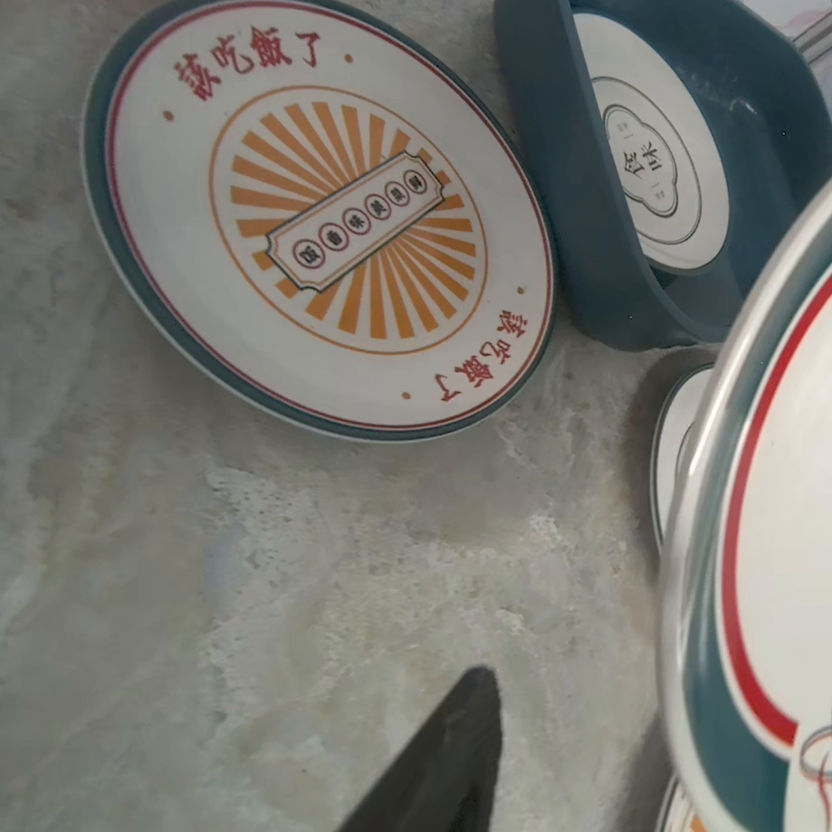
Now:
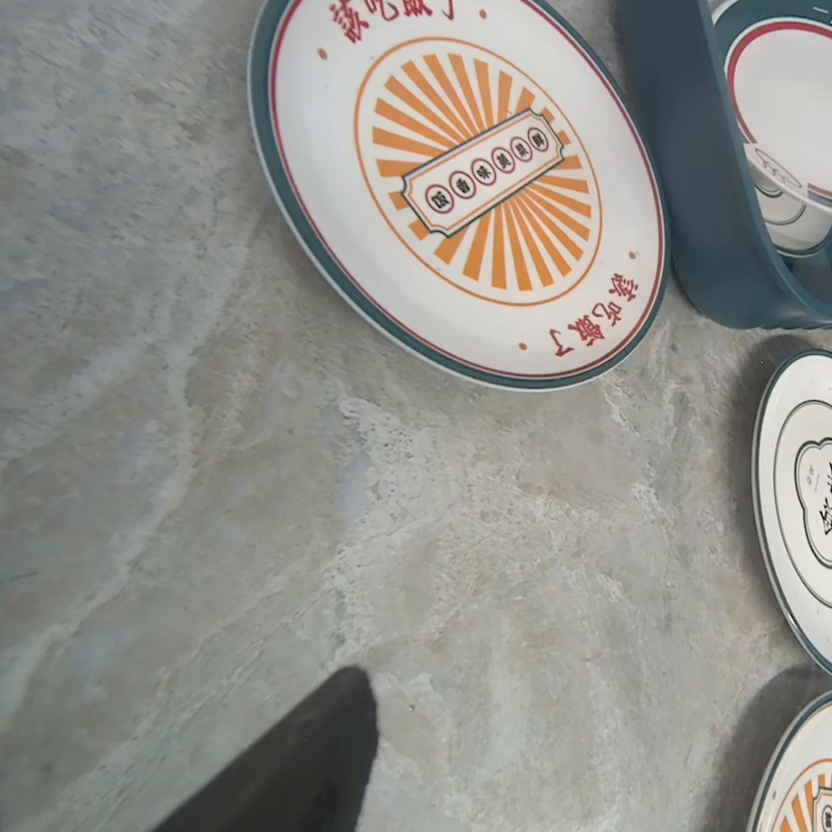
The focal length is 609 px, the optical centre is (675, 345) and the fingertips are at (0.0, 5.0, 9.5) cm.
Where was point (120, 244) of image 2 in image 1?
out of view
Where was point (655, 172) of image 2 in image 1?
[541, 204]
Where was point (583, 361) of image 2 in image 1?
[471, 403]
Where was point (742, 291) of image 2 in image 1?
[634, 315]
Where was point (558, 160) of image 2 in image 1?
[437, 201]
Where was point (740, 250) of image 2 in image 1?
[625, 276]
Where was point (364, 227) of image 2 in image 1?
[222, 292]
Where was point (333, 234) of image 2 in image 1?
[187, 304]
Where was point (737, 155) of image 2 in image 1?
[614, 184]
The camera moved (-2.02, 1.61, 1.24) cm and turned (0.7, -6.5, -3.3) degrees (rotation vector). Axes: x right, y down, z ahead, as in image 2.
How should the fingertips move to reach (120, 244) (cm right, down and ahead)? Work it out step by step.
Match in image 1: out of view, so can't triangulate
Estimated depth ≈ 16.9 cm
Right of the camera ≈ -15.4 cm
Down from the camera ≈ -2.6 cm
From the fingertips = (right, down, depth) - fingertips = (-15.4, -2.6, 16.9) - (0.0, 5.0, 9.5) = (-15.4, -7.6, 7.4) cm
Between the fingers? no
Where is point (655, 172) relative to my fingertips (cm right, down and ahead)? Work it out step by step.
Match in image 1: (541, 204)
Lens distortion: small
Corrected for the turn = (541, 204) rotated by (-0.7, 6.5, 3.3) degrees = (620, 209)
Shift in y = 209 - 172 = 37 px
Pixels from centre = 209 - 345 = -136 px
Depth = (focal length * move down - pixels from centre * move ahead) / shift = (609 * 1.61 - (-136) * 1.24) / 37 = (980.49 - (-168.64)) / 37 = 1149.13 / 37 = 31.1 cm
Right of the camera ≈ -1.0 cm
Down from the camera ≈ -8.3 cm
From the fingertips = (right, down, depth) - fingertips = (-1.0, -8.3, 31.1) - (0.0, 5.0, 9.5) = (-1.0, -13.3, 21.6) cm
Between the fingers? no
